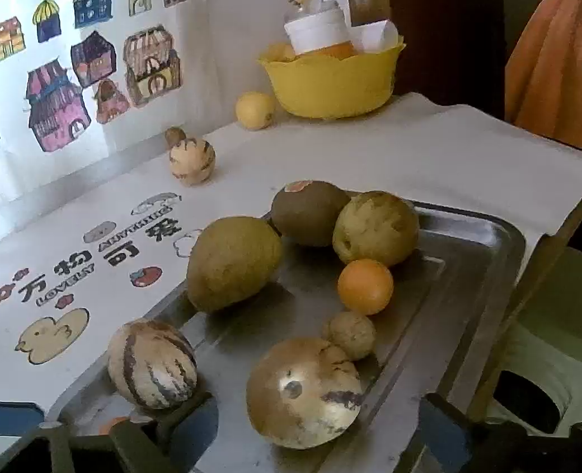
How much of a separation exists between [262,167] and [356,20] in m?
0.333

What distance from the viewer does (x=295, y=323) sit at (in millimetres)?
252

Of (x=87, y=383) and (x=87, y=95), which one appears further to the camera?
(x=87, y=95)

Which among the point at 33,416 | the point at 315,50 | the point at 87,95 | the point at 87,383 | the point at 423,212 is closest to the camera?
the point at 33,416

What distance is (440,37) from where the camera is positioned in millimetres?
665

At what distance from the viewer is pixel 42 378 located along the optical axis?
0.816ft

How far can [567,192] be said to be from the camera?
340 millimetres

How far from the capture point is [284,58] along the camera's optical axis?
590 mm

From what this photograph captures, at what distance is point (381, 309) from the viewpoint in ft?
0.766

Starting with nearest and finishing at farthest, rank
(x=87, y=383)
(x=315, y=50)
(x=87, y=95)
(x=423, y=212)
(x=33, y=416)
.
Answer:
(x=33, y=416), (x=87, y=383), (x=423, y=212), (x=87, y=95), (x=315, y=50)

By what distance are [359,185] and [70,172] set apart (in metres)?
0.364

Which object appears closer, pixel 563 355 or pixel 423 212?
pixel 423 212

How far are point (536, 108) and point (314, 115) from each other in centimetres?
43.4

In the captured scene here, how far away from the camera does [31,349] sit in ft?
0.908

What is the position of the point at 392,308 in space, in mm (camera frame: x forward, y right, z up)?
(247, 62, -43)

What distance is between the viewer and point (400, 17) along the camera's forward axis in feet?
1.929

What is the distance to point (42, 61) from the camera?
1.371 feet

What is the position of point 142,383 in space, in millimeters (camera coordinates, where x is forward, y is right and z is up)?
(193, -76, -72)

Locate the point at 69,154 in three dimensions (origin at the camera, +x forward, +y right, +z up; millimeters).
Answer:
(482, -285, 115)

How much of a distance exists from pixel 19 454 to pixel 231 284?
19.2 centimetres

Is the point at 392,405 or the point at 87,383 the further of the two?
the point at 87,383

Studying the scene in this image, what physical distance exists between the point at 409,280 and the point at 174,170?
0.297 m

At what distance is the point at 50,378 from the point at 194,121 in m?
0.433
